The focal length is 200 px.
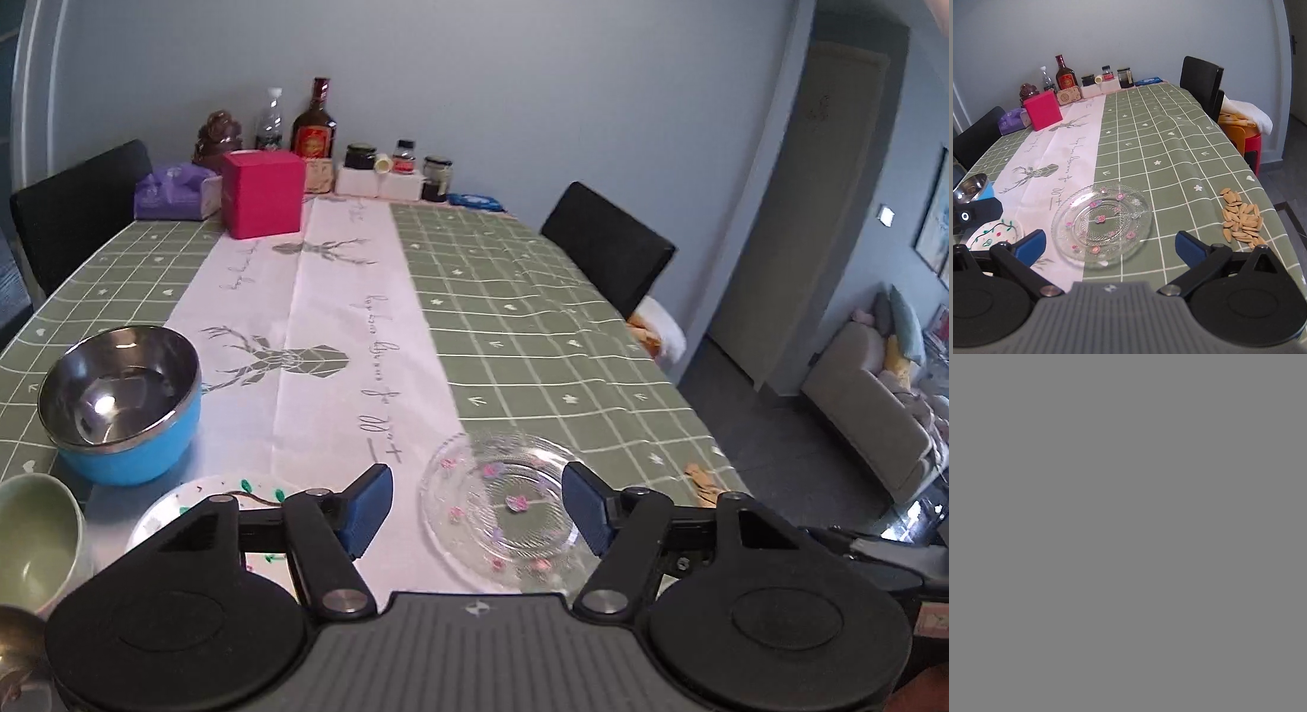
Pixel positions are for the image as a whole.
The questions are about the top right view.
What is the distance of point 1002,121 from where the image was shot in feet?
2.454

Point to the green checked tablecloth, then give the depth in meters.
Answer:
[1169,152], 0.391 meters

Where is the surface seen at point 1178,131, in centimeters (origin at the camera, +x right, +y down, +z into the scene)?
(11.2, -10.6, 45.5)

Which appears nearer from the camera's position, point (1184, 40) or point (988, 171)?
point (988, 171)

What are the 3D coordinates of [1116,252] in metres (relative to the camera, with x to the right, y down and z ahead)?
(-0.016, 0.094, 0.243)

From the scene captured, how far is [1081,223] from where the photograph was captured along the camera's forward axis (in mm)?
292

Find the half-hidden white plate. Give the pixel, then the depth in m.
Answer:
(995, 234), 0.293 m

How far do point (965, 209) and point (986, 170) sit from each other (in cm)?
55.0

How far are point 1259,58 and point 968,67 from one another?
170.2cm

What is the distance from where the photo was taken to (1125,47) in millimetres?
851

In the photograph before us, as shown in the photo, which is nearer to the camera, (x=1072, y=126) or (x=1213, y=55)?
(x=1072, y=126)

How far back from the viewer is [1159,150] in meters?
0.410

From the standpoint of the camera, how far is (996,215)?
127 millimetres

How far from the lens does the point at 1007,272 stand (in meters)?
0.062

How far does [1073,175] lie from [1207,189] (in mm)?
253

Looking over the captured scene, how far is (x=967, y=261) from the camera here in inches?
2.23

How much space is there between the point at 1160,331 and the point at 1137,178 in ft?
1.037

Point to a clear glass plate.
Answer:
(1102,223)

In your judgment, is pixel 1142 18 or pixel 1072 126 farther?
pixel 1142 18

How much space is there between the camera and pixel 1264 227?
0.724ft
